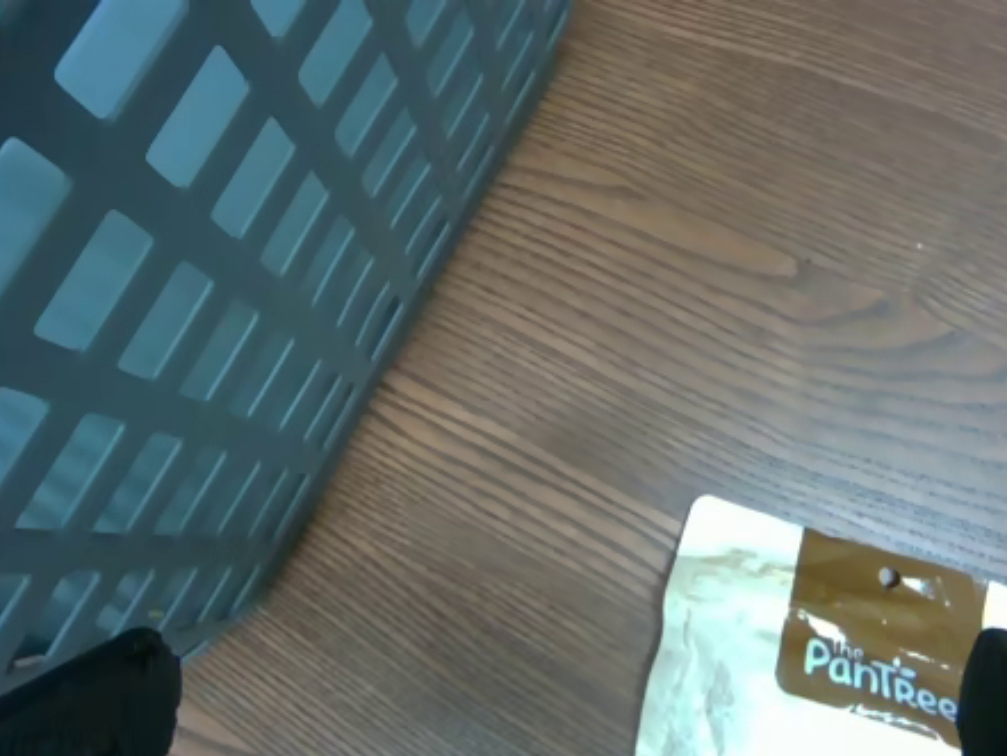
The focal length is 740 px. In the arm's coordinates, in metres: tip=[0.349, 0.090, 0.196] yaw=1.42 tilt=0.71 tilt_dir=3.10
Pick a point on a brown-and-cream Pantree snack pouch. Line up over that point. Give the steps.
Brown-and-cream Pantree snack pouch: at (823, 627)
Where the gripper would land: (603, 626)
Error right in the image ≈ 0.080 m
Error up in the image ≈ 0.001 m
Image right, in the arm's axes = (cos(yaw), sin(yaw)) = (cos(1.42), sin(1.42)) = (0.150, 0.989)
Image up, in the arm's axes = (-sin(yaw), cos(yaw)) = (-0.989, 0.150)
Move = error right * image right + error up * image up = 0.080 * (0.150, 0.989) + 0.001 * (-0.989, 0.150) = (0.011, 0.079) m
New position = tip + move = (0.349, 0.090) + (0.011, 0.079) = (0.360, 0.169) m
Distance to move = sqrt(0.011^2 + 0.079^2) = 0.080 m
Lined up before the move (within 0.02 m)? 0.080 >= 0.02, so no
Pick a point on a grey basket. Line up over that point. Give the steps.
Grey basket: at (156, 185)
Where the gripper would land: (603, 626)
Error right in the image ≈ -0.078 m
Error up in the image ≈ 0.084 m
Image right, in the arm's axes = (cos(yaw), sin(yaw)) = (cos(1.42), sin(1.42)) = (0.150, 0.989)
Image up, in the arm's axes = (-sin(yaw), cos(yaw)) = (-0.989, 0.150)
Move = error right * image right + error up * image up = -0.078 * (0.150, 0.989) + 0.084 * (-0.989, 0.150) = (-0.095, -0.065) m
New position = tip + move = (0.349, 0.090) + (-0.095, -0.065) = (0.254, 0.025) m
Distance to move = sqrt((-0.095)^2 + (-0.065)^2) = 0.115 m
Lined up before the move (within 0.02 m)? 0.115 >= 0.02, so no
